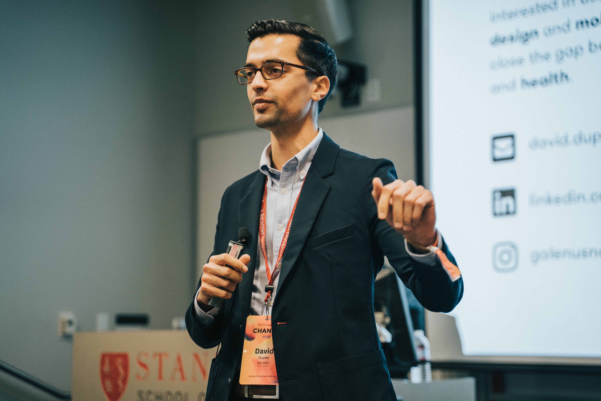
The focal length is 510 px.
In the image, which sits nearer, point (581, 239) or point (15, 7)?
point (581, 239)

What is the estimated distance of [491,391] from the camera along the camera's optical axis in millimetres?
3184

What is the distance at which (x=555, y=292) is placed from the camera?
8.77ft

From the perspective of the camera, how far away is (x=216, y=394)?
1.17 metres

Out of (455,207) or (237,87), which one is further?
(237,87)

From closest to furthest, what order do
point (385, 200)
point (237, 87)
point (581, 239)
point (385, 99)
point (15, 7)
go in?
point (385, 200), point (581, 239), point (15, 7), point (385, 99), point (237, 87)

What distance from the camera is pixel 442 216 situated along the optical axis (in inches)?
123

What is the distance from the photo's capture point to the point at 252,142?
14.7 ft

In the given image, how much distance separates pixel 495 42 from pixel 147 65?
278 centimetres

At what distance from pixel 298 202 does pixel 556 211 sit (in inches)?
79.6

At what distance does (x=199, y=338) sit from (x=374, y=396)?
1.51 feet

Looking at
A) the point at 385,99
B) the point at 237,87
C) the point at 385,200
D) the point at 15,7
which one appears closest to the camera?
the point at 385,200

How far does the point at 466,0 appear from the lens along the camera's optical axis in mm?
3152

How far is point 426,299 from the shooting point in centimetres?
103

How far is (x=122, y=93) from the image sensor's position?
13.3ft

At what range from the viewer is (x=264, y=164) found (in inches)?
52.3

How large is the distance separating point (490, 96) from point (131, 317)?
245 cm

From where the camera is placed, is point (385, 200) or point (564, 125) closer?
point (385, 200)

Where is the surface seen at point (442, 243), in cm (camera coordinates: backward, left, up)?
(-100, -28, -8)

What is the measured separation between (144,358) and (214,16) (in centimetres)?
347

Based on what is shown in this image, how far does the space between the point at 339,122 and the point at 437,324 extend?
1.76 metres

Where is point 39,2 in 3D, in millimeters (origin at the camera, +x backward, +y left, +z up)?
(-3379, 1720, 1301)

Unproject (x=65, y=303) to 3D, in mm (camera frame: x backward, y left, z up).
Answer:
(-3383, 1547, -681)
